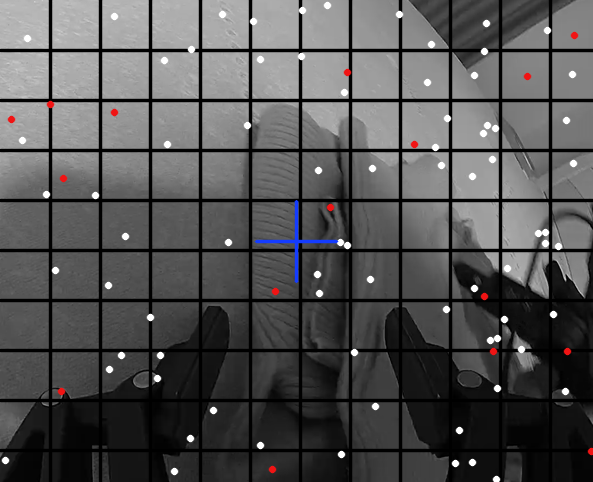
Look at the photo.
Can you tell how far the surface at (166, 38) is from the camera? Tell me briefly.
Maybe 158 mm.
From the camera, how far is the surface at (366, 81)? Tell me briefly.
325 mm, roughly.
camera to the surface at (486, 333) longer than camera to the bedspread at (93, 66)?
yes
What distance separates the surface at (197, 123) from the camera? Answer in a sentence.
Its depth is about 154 mm.
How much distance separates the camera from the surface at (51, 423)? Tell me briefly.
About 51 mm from the camera.
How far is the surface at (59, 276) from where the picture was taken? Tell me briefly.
Estimated at 92 mm.
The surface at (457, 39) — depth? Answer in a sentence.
Its depth is about 1657 mm.
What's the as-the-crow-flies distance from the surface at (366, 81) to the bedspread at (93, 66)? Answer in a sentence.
It comes to 281 mm.
